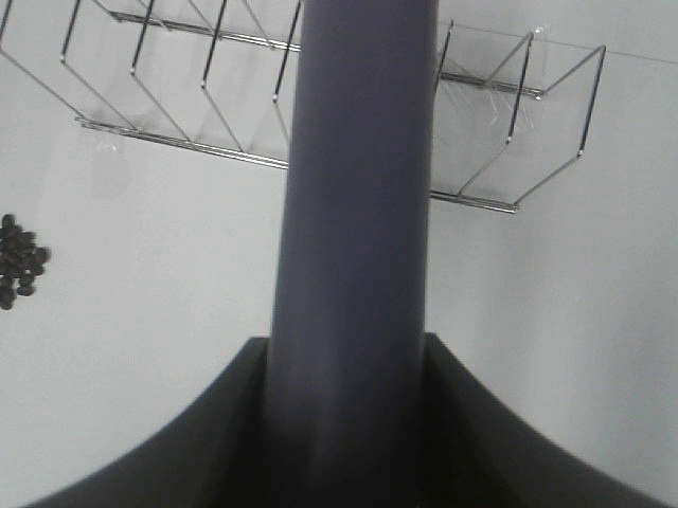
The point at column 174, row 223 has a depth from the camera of 362 millimeters.
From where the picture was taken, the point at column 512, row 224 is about 354 millimeters away.
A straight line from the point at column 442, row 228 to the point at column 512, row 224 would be 46 millimeters long.
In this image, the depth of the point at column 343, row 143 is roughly 98 millimeters.
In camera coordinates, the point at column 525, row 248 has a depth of 352 millimeters.
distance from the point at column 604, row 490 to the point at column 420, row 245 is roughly 51 millimeters
